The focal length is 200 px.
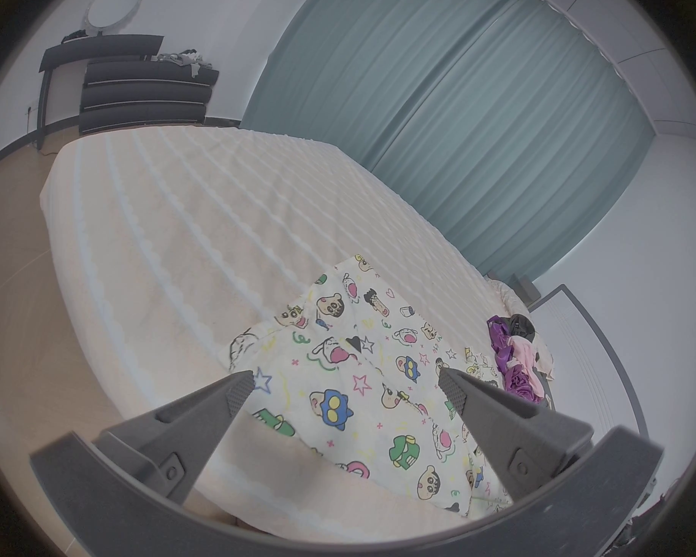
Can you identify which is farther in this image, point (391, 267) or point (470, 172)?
point (470, 172)

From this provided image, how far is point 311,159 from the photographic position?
0.743 meters

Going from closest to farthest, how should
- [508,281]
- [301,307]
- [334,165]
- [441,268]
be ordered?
1. [301,307]
2. [441,268]
3. [334,165]
4. [508,281]

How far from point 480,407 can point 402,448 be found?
22.1cm

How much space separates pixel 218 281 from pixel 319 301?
0.143 meters

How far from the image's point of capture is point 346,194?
26.61 inches

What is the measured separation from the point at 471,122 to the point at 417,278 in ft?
4.611

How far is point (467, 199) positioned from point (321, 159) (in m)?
1.154

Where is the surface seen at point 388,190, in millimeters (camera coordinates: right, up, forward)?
(251, 548, 1150)

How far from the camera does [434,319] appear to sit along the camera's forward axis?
0.463 metres

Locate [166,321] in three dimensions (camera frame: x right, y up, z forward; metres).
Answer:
(-0.188, -0.045, 0.155)

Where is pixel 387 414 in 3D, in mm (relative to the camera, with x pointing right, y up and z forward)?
(50, -172, 218)

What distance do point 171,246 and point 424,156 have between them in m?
1.617

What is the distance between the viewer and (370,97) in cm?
119.1

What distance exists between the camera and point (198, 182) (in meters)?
0.302

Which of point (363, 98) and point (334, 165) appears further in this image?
point (363, 98)

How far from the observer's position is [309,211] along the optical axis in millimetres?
456

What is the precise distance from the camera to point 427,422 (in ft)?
0.771

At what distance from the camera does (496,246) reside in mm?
1384

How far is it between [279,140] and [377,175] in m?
0.964

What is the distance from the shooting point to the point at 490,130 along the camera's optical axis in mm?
1009

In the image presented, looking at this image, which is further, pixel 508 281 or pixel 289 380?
pixel 508 281

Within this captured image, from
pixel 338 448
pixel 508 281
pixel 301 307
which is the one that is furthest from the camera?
pixel 508 281
